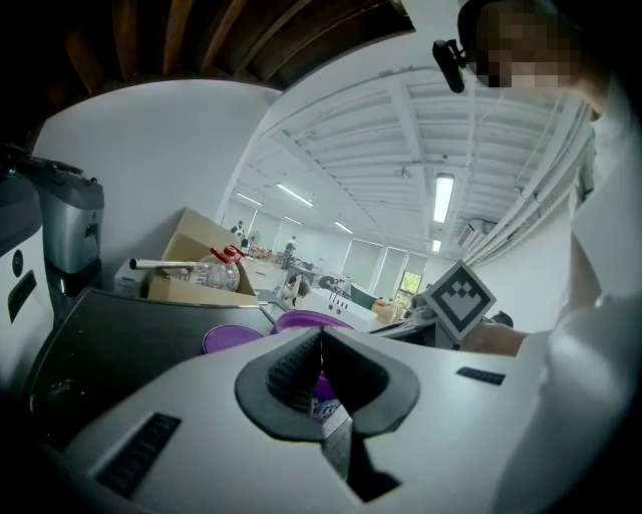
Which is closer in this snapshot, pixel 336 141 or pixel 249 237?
pixel 336 141

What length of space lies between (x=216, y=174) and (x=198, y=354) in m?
1.323

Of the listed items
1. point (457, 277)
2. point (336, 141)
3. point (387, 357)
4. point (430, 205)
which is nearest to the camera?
point (387, 357)

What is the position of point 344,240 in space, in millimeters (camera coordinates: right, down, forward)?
(772, -410, 4615)

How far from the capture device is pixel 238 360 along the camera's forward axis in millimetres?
61

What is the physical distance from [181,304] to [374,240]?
460.0cm

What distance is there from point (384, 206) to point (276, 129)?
268.2 cm

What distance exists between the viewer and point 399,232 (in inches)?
172.78

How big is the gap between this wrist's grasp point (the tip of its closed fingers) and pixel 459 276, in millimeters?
148

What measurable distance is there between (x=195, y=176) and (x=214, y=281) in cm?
89.6

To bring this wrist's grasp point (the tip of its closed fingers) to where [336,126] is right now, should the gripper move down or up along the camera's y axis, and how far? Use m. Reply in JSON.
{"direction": "up", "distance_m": 1.605}

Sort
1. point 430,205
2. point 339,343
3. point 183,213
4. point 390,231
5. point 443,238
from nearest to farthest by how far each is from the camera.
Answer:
point 339,343
point 183,213
point 430,205
point 443,238
point 390,231

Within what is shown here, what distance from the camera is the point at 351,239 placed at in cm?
460.0

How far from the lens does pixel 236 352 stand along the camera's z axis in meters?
0.067

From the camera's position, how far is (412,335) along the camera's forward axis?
146 millimetres

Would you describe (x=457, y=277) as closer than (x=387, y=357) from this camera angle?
No

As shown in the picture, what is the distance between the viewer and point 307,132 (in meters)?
1.738

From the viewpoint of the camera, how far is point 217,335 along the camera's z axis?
0.301 meters

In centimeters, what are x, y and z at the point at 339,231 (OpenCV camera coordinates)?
(62.6, -69.7, 467.2)

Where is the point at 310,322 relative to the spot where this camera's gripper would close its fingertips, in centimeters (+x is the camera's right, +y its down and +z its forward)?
(-2.6, 8.4, 17.6)

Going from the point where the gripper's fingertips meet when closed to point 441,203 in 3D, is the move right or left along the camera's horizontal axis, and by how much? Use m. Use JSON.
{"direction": "right", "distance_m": 1.556}

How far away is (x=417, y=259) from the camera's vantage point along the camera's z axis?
4.058 metres

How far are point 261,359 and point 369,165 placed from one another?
8.414ft

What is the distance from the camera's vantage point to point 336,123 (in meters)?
1.485

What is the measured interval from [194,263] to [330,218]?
14.153ft

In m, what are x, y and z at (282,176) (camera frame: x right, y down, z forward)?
(-0.889, -1.863, 3.359)

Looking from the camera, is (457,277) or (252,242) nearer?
(457,277)
